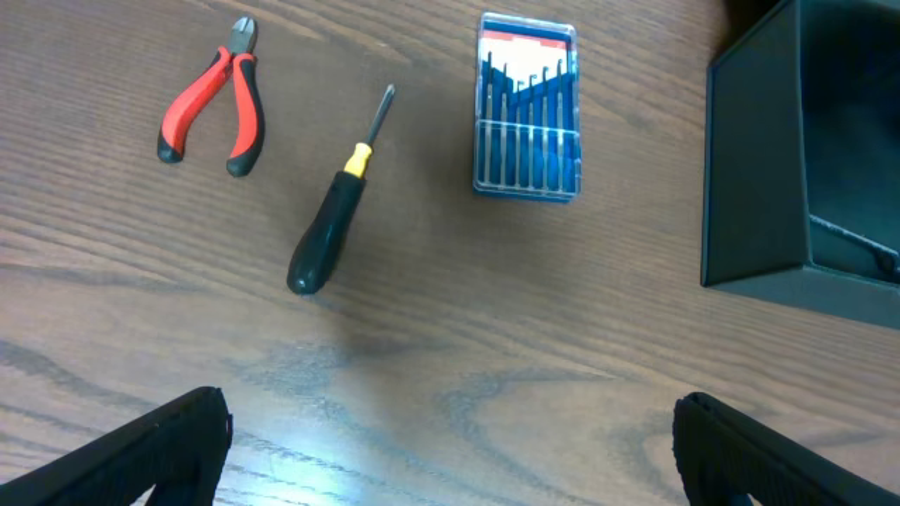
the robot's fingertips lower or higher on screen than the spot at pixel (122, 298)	lower
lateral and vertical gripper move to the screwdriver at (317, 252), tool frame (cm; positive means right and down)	-7.8, 4.2
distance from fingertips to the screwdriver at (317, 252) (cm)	18.6
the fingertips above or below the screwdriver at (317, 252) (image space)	below
